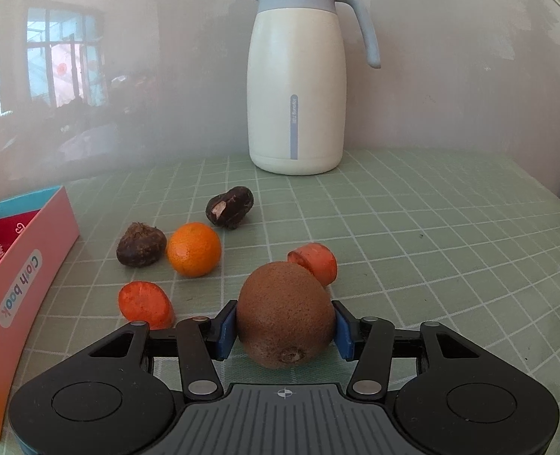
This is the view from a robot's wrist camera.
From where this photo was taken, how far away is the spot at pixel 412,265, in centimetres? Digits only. 19.4
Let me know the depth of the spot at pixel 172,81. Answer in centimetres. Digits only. 35.7
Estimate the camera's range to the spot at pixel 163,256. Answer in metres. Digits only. 0.208
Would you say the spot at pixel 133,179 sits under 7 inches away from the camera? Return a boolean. false
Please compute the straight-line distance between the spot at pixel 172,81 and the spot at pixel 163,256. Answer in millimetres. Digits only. 292
